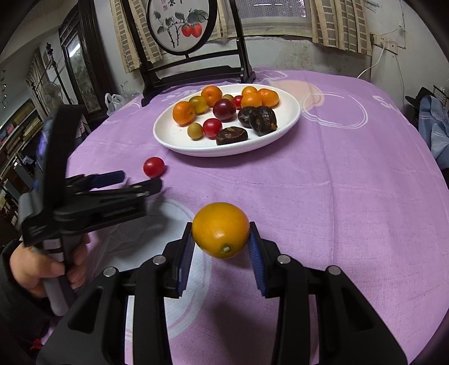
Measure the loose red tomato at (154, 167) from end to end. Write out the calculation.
Real size ≈ 3.1 cm
Endpoints: (148, 158), (160, 177)
Size in pixels = √((160 − 148)² + (177 − 158)²) = 22 px
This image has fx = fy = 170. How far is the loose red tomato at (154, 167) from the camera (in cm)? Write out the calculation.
Distance = focal length × real size / size in pixels = 170 × 3.1 / 22 = 24.0 cm
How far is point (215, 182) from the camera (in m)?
0.209
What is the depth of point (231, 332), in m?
0.100
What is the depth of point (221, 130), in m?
0.228
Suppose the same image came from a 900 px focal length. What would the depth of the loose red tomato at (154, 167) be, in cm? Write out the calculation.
Distance = focal length × real size / size in pixels = 900 × 3.1 / 22 = 126.8 cm
